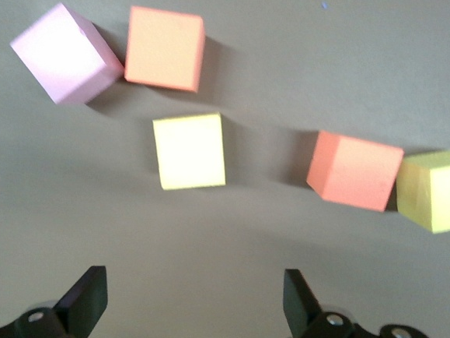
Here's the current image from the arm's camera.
> Suppose the pink block at column 62, row 49 leans over sideways onto the yellow block at column 190, row 155. Which side of the pink block at column 62, row 49 should be propped, left or right, camera's view?
right
> Suppose the picture is spun 180°: on which side of the yellow block at column 190, row 155 does the pink block at column 62, row 49 land, right or left?
right
